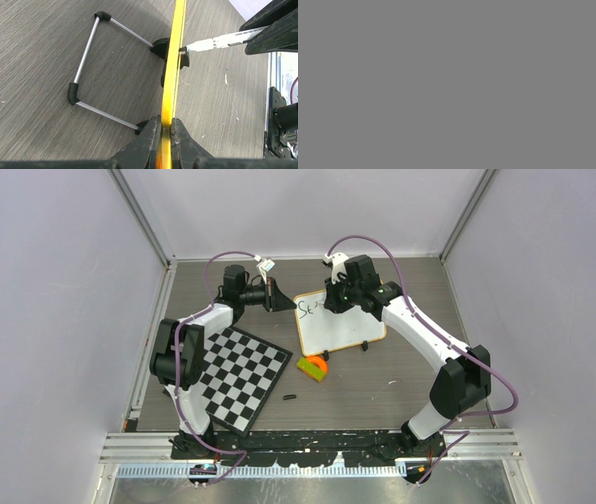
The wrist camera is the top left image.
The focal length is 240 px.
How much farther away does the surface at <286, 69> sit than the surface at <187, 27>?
27.3 cm
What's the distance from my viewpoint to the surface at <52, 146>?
25.6 cm
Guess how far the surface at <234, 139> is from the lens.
45.0 cm
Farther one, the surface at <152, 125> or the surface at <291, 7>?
the surface at <291, 7>
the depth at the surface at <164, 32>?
44.1 cm
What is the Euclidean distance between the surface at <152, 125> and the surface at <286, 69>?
79.5 cm
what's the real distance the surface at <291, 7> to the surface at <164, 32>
27.8 cm
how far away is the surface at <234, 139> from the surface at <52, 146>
33.1 cm
